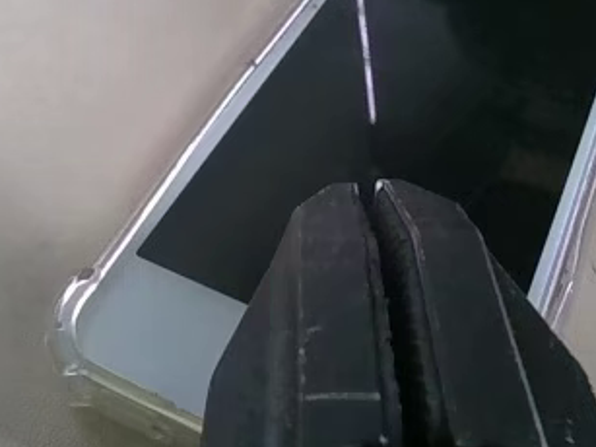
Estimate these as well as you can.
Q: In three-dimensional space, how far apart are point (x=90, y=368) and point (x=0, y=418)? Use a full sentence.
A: The direct distance between point (x=90, y=368) and point (x=0, y=418) works out to 0.015 m.
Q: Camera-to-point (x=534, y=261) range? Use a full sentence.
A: From where the picture was taken, point (x=534, y=261) is about 0.119 m away.
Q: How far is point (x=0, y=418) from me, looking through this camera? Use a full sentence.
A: The depth of point (x=0, y=418) is 0.107 m.
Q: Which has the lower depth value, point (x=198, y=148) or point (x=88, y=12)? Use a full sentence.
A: Of point (x=198, y=148) and point (x=88, y=12), the lower depth value goes to point (x=198, y=148).
